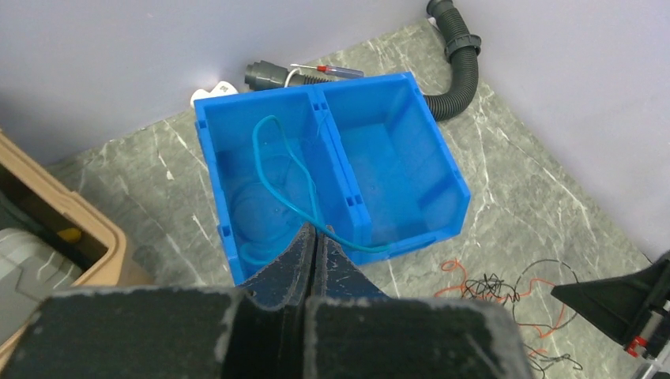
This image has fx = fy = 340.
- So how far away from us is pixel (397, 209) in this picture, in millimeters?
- 530 mm
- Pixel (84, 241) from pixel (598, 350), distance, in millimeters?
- 715 mm
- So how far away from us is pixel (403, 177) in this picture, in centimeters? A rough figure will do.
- 55 cm
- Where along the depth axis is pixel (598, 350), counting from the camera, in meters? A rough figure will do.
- 0.50 m
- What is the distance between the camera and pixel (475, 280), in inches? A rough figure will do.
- 20 in
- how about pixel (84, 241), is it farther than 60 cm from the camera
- no
